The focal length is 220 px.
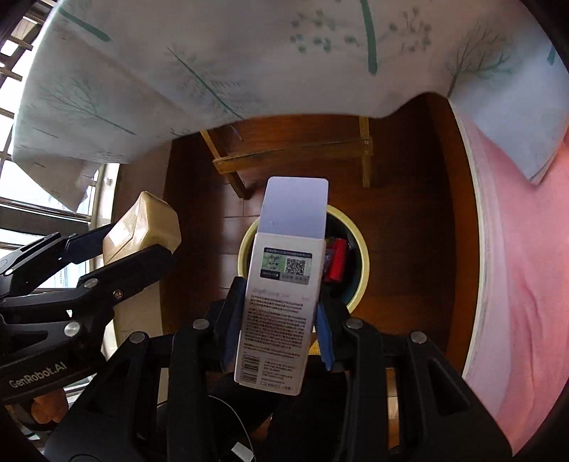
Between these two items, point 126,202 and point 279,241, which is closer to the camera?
point 279,241

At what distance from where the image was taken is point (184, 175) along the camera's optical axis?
2.584 ft

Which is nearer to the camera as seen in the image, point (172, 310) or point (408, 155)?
point (408, 155)

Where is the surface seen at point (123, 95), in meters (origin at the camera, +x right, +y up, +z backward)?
(-0.104, 0.085, -0.097)

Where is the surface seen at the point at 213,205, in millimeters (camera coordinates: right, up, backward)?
(-227, 61, -720)

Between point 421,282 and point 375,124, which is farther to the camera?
point 375,124

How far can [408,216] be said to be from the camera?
0.514m

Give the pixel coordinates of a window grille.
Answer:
[21,220]

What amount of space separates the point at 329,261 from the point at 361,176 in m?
0.274

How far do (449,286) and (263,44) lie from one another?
2.151 feet

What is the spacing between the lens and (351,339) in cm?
6.8

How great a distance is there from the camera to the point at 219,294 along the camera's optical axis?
67.2 cm

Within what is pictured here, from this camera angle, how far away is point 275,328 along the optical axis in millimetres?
91

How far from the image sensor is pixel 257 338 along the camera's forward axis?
9.3 centimetres

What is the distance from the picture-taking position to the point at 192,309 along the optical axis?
0.701 metres

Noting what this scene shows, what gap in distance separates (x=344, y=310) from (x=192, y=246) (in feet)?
2.387

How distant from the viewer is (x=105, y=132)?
5.31 inches

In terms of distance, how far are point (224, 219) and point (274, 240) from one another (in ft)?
2.053

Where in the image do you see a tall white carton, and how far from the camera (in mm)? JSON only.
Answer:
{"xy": [277, 302], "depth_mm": 93}
